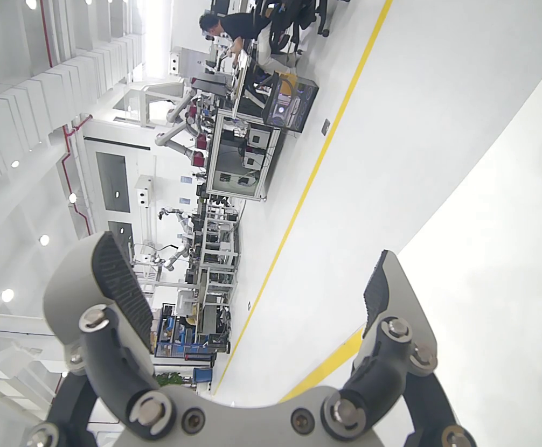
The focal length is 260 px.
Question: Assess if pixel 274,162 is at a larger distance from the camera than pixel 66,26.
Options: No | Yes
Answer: No

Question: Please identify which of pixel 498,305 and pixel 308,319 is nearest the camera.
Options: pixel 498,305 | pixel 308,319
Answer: pixel 498,305

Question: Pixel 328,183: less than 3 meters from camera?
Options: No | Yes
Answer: Yes

